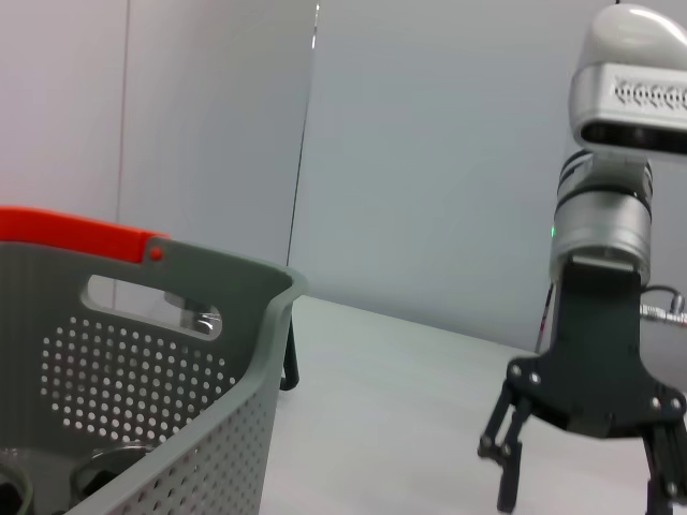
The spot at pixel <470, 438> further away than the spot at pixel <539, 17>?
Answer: No.
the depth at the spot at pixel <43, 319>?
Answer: Approx. 47.1 centimeters.
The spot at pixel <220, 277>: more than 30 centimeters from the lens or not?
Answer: Yes.
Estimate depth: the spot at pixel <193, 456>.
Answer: Approx. 29.1 centimeters.
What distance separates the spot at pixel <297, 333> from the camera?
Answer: Approx. 81.9 centimeters.
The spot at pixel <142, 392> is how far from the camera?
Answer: Approx. 46.4 centimeters.
